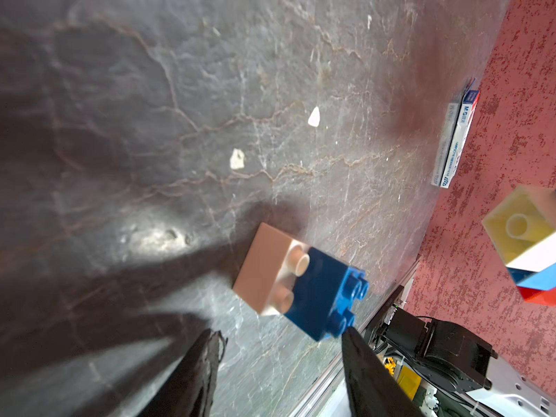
Tell me the sideways distance I'd have to cover to line up with the blue brick seen at (324, 292). Reply in plain English.
The off-center distance of the blue brick seen at (324, 292) from the gripper centerline is 0.019 meters to the right.
How far should I advance the hand so its fingertips are level with the blue brick seen at (324, 292)? Reply in plain English.
The forward offset of the blue brick seen at (324, 292) from the gripper's fingertips along the tool axis is 0.010 meters.
In the tool frame, what's the up-or-down component of the offset to the blue brick seen at (324, 292) from the tool axis? Reply in plain English.
In the gripper frame, the blue brick seen at (324, 292)'s up/down displacement from the approach line is 0.014 meters up.
